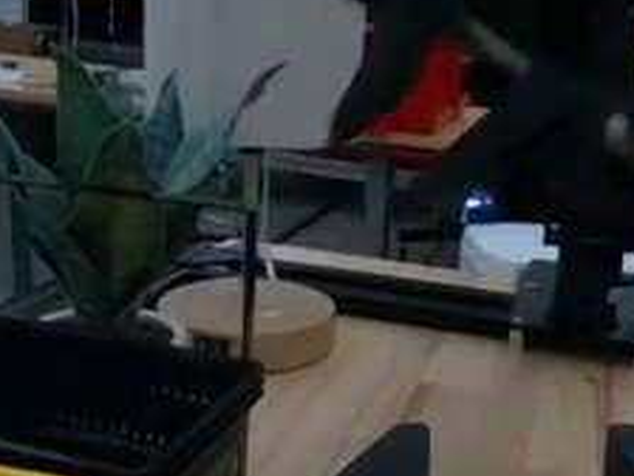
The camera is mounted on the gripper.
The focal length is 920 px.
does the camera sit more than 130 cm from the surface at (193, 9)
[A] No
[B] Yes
A
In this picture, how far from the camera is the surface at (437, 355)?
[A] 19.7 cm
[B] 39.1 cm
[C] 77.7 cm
C
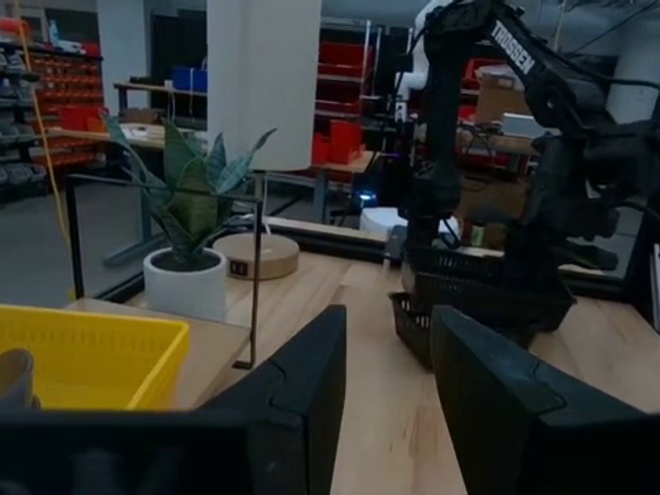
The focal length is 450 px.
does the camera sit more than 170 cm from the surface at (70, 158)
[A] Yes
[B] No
A
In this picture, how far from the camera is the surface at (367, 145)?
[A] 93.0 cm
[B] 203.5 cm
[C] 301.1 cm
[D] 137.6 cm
C
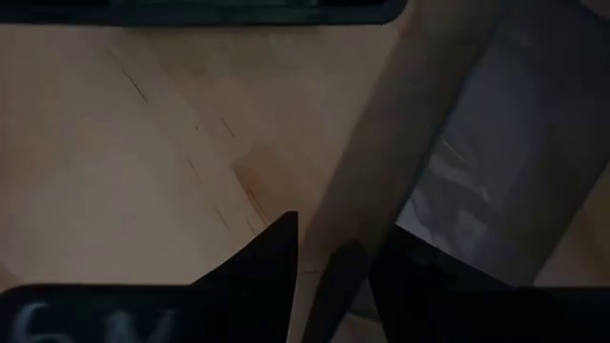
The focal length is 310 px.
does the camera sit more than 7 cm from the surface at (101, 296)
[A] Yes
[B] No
B
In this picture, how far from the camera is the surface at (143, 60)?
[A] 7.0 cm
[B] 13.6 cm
B
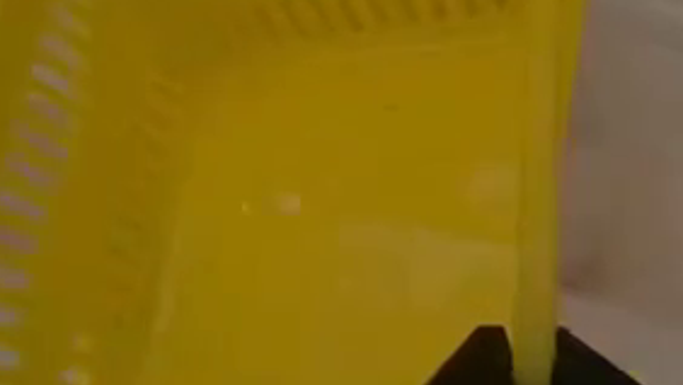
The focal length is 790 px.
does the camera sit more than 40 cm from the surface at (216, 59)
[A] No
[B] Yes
A
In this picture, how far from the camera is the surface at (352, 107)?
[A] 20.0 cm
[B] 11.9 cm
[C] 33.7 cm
A
